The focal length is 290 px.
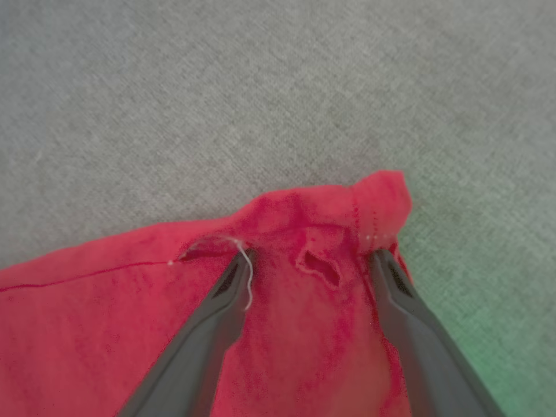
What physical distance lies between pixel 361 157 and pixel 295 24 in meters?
0.067

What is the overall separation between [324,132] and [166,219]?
74 millimetres

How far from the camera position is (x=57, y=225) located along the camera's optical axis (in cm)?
13.0

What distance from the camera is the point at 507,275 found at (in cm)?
10.1

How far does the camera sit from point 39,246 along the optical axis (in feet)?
0.427

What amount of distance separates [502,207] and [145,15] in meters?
0.176

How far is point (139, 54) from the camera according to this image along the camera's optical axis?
0.432ft

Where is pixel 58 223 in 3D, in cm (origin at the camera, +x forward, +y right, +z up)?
(13.0, -9.4, -0.7)

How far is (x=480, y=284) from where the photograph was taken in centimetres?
10.1

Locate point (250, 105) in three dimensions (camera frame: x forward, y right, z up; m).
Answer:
(0.121, -0.011, 0.043)

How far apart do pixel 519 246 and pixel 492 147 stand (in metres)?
0.040

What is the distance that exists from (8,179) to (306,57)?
14.4 centimetres

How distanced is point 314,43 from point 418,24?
0.047m

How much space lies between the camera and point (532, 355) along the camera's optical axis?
0.096m

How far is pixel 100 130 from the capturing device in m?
0.130

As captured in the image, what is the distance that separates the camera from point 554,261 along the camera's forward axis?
0.099 meters

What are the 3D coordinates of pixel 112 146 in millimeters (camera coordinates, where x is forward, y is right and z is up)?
(128, -71, 27)

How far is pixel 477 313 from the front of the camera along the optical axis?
100 mm
